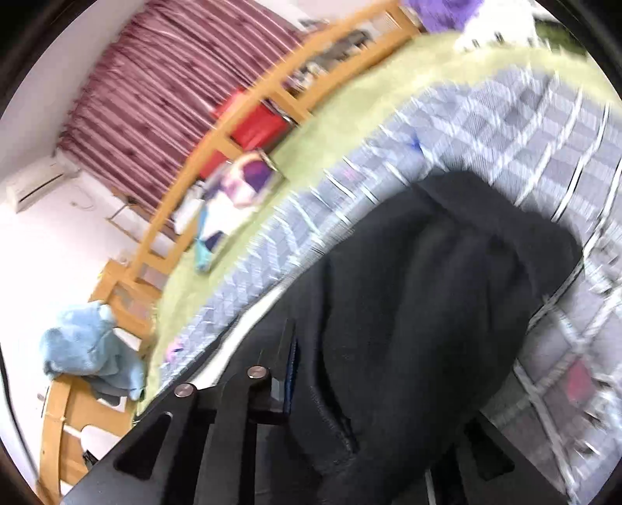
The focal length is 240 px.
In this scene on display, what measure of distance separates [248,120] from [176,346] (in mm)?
1805

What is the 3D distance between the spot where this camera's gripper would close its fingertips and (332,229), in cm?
17.6

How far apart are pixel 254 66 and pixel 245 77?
0.137 m

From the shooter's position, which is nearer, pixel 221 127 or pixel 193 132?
pixel 221 127

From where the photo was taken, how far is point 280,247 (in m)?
0.370

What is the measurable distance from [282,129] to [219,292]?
140.4 centimetres

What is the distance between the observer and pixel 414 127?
272mm

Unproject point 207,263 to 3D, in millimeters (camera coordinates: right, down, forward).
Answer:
(-298, -2, 621)

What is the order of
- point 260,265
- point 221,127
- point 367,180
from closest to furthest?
1. point 367,180
2. point 260,265
3. point 221,127

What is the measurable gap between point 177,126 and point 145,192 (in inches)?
29.58

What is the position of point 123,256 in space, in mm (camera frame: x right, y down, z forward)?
(-1671, -69, 1603)

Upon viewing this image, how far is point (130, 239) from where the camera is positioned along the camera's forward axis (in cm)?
175.9

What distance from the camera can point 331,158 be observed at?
1.492 feet

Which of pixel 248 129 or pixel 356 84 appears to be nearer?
pixel 356 84

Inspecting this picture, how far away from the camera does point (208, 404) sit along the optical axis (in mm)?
63

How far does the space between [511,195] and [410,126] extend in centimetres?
20.2

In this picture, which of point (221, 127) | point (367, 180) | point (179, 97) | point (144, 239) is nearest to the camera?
point (367, 180)

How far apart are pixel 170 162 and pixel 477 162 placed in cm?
239.7

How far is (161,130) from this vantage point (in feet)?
5.304

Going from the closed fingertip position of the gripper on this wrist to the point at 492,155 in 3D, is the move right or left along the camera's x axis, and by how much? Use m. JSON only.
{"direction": "right", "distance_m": 0.170}

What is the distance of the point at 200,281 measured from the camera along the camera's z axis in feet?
2.206

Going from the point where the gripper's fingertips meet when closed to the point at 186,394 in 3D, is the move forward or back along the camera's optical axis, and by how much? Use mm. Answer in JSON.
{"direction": "back", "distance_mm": 68}

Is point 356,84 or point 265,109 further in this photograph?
point 265,109

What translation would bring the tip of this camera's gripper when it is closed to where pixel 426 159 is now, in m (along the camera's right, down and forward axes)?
(0.119, -0.151, 0.094)

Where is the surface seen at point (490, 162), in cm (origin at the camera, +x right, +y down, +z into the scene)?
(16.6, -9.8, 16.9)

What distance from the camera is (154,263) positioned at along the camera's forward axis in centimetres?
97.7

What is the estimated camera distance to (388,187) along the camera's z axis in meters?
0.249
